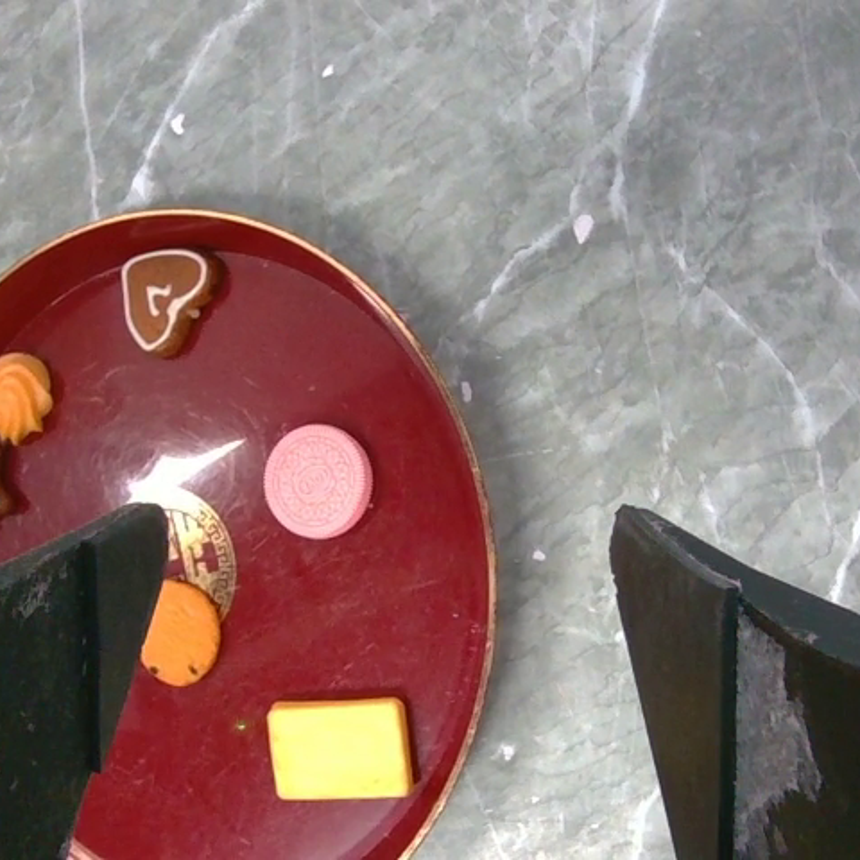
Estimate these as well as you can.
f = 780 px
<question>Tell me the distance from the camera to the orange round @ column 178, row 654. (in inches) Digits only.</question>
<answer>12.6</answer>
<question>Tell me the distance from the camera to the pink round @ column 316, row 464. (in inches) Digits only.</question>
<answer>12.1</answer>
<question>Tell me the distance from the camera to the red plate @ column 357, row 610. (in inches) Digits only.</question>
<answer>12.0</answer>
<question>Horizontal alignment with the pink round @ column 316, row 464 requires moving which way, left or right?</question>
<answer>left</answer>
